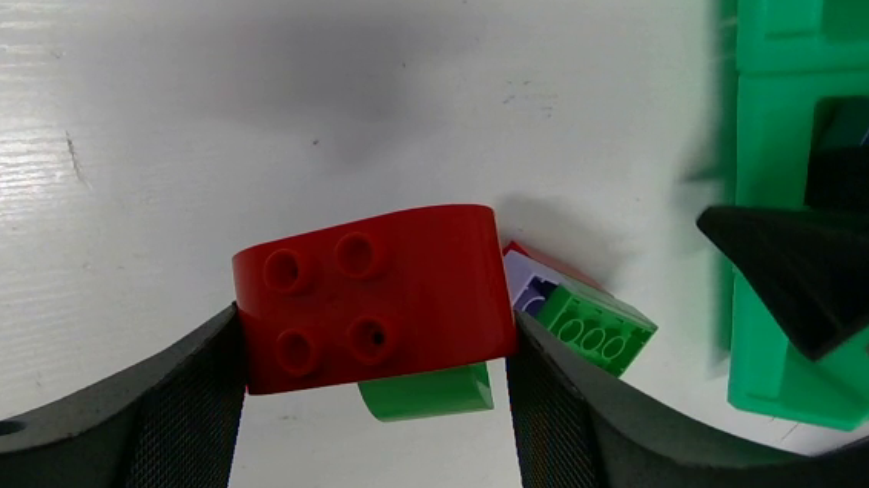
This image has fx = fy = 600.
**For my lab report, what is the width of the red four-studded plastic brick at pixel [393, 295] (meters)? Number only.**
0.030

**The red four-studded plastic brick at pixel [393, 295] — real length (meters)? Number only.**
0.056

